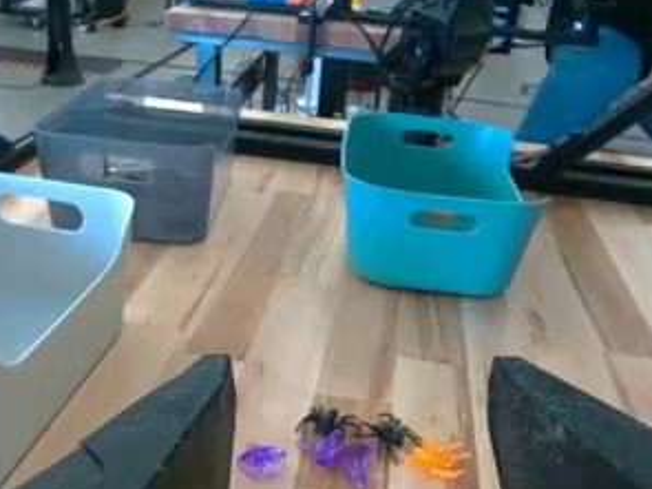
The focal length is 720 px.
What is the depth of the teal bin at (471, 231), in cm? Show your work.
Actual span ≈ 12.9 cm
Opposite edges: (346, 194), (539, 216)
Span in pixels = √((539 - 346)² + (216 - 194)²) = 194 px
Depth = focal length × actual span / span in pixels = 720 × 12.9 / 194 = 47.9 cm
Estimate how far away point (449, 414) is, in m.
0.393
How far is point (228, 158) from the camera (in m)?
0.620
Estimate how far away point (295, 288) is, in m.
0.508
